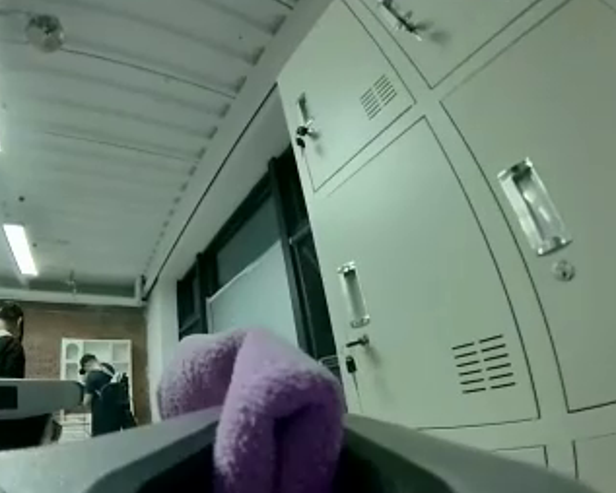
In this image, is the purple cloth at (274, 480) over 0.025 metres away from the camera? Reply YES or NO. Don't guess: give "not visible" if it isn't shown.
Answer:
YES.
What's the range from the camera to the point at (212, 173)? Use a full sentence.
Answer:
Looking through the camera, the point at (212, 173) is about 2.31 metres away.
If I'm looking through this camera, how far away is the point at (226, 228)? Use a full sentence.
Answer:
From the viewpoint of this photo, the point at (226, 228) is 2.96 metres away.
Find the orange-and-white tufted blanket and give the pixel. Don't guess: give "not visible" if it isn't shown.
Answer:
not visible
